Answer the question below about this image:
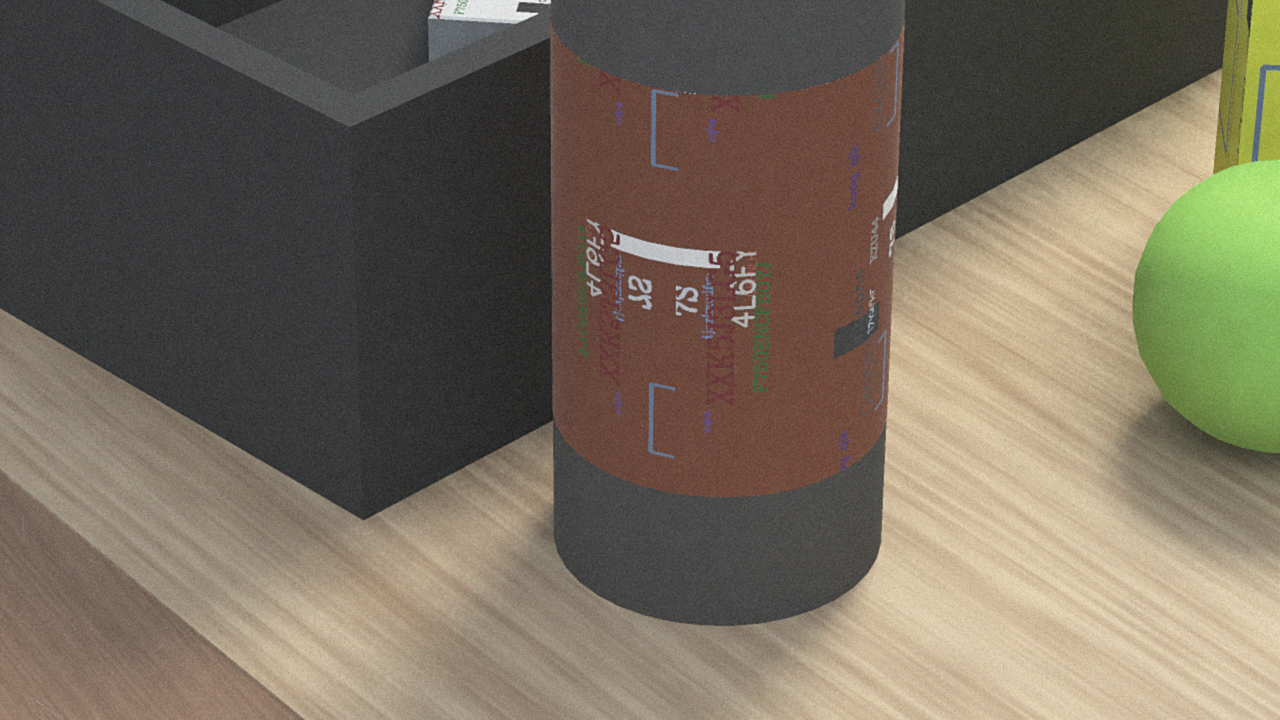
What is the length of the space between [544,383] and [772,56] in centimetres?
18.8

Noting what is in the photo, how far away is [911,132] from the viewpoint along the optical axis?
1.220m

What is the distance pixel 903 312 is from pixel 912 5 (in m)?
0.090

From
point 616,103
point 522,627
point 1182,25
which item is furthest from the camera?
point 1182,25

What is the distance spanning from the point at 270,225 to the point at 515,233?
68 millimetres

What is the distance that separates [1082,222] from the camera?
1.245 meters

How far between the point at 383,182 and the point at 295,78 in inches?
1.42

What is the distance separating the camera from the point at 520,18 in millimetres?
1289

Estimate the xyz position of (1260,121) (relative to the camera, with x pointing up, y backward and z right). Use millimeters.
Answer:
(69, -1189, 180)

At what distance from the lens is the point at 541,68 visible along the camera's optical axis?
1.086 meters

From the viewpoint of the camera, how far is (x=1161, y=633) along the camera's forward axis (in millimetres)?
1060

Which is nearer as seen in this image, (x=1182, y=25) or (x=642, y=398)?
(x=642, y=398)

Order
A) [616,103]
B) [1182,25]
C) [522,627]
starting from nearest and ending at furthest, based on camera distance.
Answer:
[616,103], [522,627], [1182,25]

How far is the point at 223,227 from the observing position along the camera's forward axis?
1098mm

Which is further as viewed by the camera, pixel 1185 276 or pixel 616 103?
pixel 1185 276

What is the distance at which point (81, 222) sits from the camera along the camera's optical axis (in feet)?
3.766

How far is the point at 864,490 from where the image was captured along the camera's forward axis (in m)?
1.065

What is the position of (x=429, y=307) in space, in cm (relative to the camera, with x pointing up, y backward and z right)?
(1.4, -108.9, -5.6)

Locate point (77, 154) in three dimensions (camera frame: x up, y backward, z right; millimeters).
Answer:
(57, -1136, -156)

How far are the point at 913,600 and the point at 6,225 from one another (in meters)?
0.293

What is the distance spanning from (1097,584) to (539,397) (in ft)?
0.548

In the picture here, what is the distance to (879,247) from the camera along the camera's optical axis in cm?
103.0
